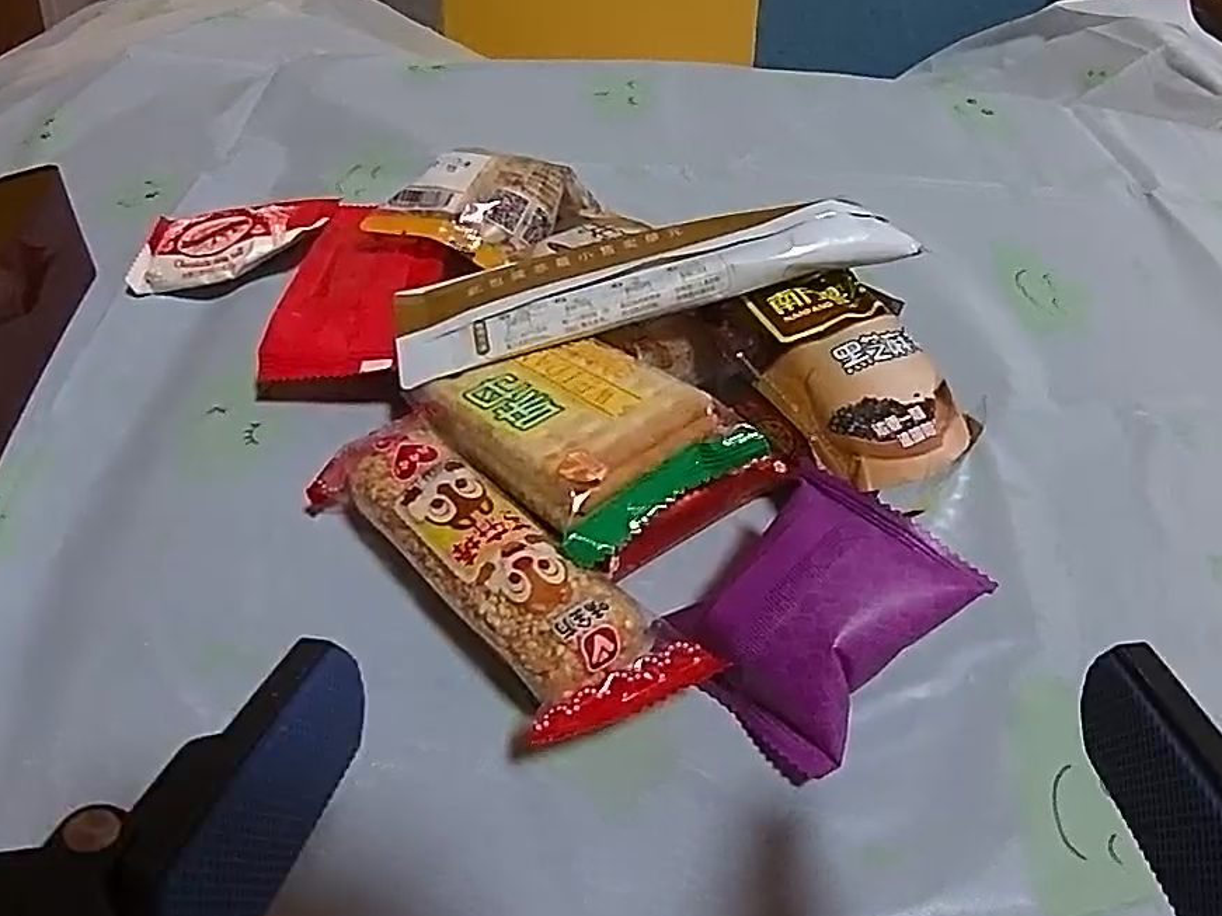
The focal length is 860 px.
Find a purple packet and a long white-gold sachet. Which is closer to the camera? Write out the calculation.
Purple packet: pixel (829, 615), depth ≈ 19.2 cm
Long white-gold sachet: pixel (641, 284), depth ≈ 26.9 cm
Compare the depths: 19.2 < 26.9
Closer to the camera: purple packet
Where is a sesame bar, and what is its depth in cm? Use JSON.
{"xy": [505, 577], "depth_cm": 19.6}
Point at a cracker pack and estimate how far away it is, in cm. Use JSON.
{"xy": [574, 434], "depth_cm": 22.1}
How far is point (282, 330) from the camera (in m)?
0.254
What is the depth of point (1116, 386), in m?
0.303
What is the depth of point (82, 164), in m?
0.383
